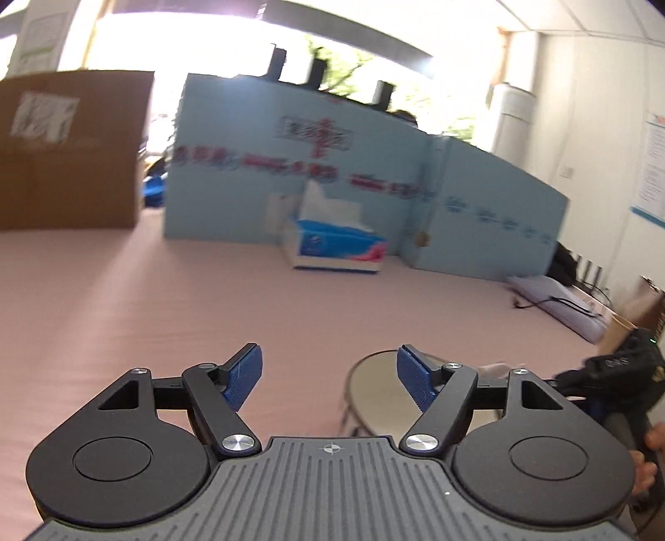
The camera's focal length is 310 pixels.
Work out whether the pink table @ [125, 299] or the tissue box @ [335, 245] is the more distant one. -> The tissue box is farther.
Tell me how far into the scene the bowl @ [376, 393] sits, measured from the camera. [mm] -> It's 195mm away.
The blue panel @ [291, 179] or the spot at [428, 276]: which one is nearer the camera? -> The blue panel @ [291, 179] is closer.
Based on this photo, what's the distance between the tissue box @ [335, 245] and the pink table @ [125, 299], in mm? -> I get 305mm.
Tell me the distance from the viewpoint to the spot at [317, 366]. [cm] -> Depth: 27.4cm.
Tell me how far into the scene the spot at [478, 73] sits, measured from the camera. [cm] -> I'd say 223.0cm.
